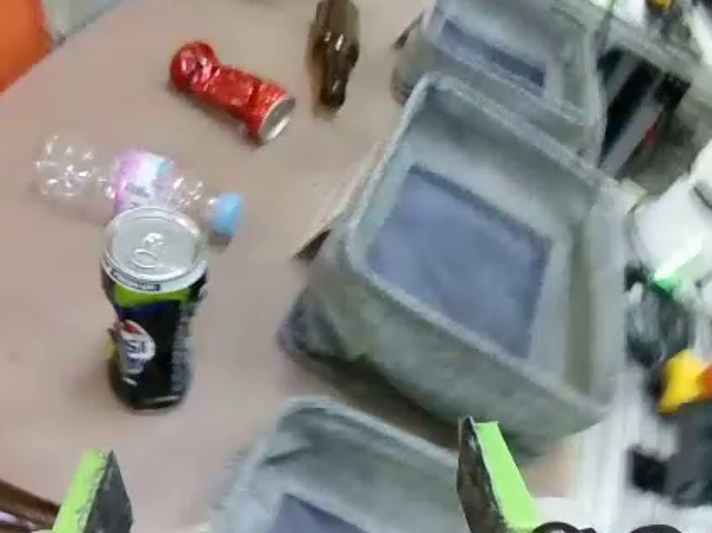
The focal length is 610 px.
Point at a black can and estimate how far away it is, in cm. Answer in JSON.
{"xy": [153, 307], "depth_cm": 31.6}
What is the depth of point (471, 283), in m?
0.514
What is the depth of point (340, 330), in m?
0.399
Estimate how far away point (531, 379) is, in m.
0.355
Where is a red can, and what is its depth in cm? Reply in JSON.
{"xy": [229, 93], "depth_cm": 55.4}
